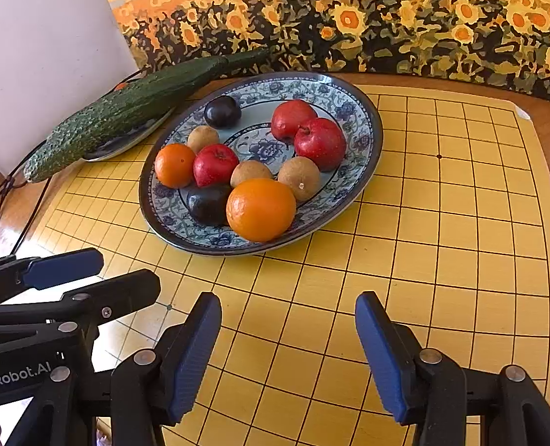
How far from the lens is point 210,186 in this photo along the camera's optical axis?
0.175 meters

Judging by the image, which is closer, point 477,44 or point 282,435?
point 282,435

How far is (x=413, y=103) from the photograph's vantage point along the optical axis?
20.7cm

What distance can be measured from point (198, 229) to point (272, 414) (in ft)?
0.374

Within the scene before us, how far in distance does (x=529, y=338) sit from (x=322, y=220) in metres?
0.126

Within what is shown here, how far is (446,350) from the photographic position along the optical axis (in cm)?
11.5

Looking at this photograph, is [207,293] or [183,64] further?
[183,64]

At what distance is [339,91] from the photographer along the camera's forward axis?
212mm

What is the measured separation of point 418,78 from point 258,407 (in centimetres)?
28.1

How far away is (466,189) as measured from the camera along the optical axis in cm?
15.6

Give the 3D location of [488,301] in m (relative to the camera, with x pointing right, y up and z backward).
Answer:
(0.105, -0.040, -0.120)

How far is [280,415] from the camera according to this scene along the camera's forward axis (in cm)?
12.1

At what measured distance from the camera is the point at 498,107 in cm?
18.3

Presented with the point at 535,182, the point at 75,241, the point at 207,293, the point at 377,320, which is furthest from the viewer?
the point at 75,241

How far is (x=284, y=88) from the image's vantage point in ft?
0.788

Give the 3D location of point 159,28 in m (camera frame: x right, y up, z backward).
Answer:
(-0.135, 0.221, -0.276)

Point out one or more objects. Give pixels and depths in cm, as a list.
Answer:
- long green cucumber [127, 111]: 23.9 cm
- blue-patterned plate [363, 126]: 18.8 cm

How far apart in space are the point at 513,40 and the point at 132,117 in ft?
1.131
